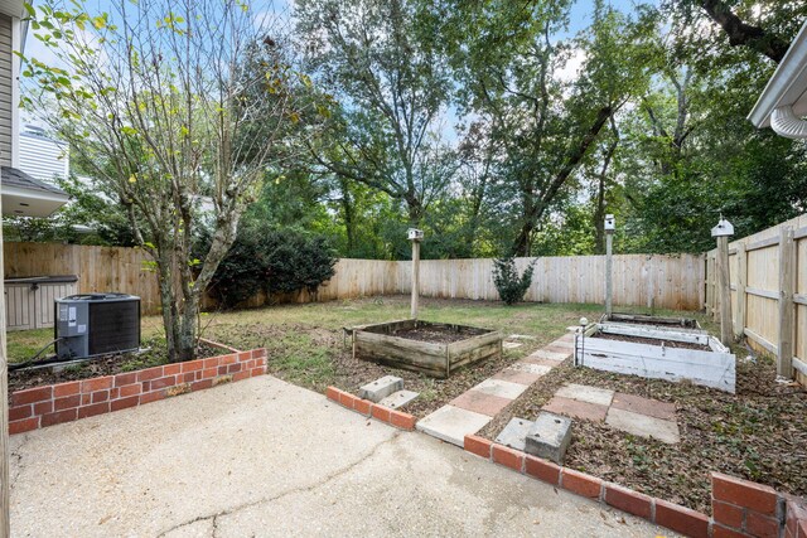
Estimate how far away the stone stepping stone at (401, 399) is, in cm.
277.3
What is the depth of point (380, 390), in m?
2.854
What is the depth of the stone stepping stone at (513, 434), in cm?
216.2
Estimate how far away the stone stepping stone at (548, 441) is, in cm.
197.7
